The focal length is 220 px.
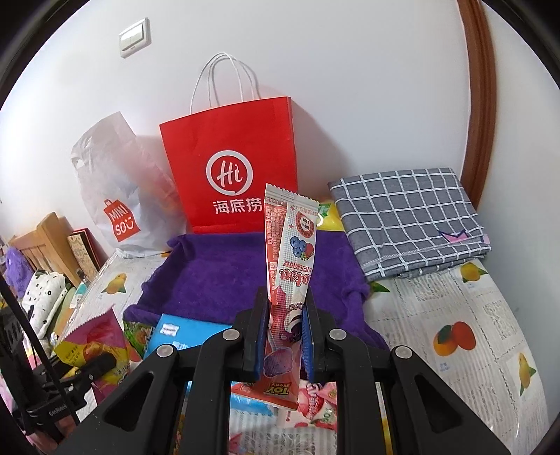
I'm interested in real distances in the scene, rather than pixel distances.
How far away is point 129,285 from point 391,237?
1.712ft

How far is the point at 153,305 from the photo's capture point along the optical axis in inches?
11.48

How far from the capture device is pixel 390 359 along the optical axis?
2.48 inches

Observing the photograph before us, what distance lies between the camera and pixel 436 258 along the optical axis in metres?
0.298

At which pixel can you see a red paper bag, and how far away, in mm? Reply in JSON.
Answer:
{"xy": [230, 167], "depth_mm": 341}

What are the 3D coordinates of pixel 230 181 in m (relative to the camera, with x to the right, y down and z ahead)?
(-0.092, -0.099, 0.356)

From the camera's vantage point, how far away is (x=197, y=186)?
0.366 meters

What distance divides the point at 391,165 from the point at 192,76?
477mm

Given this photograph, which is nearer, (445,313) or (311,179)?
(445,313)

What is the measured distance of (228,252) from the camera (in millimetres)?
411

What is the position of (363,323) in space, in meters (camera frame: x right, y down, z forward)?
(0.093, 0.101, 0.229)

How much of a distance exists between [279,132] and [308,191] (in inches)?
7.47

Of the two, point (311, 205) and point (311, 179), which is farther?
point (311, 179)

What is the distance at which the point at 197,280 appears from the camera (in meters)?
0.361

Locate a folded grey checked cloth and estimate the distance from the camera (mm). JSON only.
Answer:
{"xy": [410, 219], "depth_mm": 371}

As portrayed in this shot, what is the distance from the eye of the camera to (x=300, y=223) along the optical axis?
0.107 m

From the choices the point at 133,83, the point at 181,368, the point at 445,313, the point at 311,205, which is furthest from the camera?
the point at 133,83

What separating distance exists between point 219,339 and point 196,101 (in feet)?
1.499

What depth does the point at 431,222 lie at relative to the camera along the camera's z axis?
36.6 centimetres

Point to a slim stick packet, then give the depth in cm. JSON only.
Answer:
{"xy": [289, 252], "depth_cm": 10.3}
